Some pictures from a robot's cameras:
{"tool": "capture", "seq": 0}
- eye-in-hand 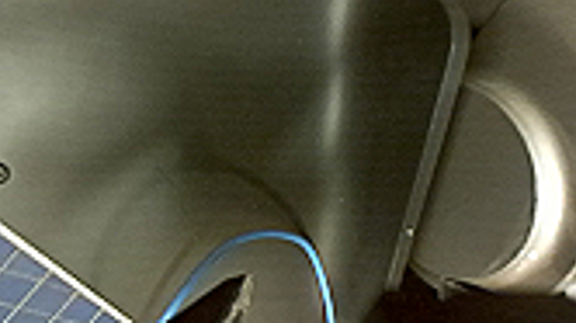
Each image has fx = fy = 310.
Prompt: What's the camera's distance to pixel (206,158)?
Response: 14.4 cm

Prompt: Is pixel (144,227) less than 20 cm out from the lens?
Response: yes

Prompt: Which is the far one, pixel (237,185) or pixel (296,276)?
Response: pixel (296,276)

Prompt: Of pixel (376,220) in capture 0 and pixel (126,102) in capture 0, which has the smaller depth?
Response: pixel (126,102) in capture 0

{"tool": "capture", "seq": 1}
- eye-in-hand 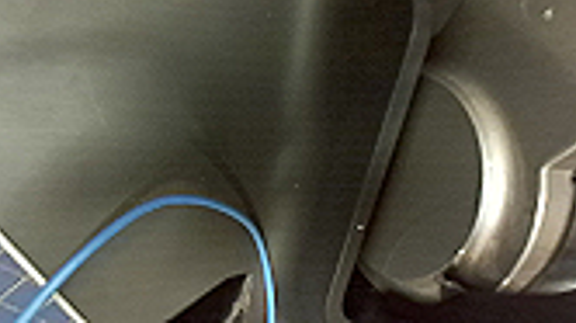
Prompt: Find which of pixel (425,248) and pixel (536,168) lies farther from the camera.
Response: pixel (425,248)

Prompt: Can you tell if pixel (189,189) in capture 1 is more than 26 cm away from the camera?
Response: no

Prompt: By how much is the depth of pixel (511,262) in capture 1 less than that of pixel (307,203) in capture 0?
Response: 6.5 cm

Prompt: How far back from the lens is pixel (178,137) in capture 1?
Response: 14.4 cm

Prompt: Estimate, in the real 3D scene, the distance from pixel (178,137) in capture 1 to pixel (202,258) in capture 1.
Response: 6.5 cm

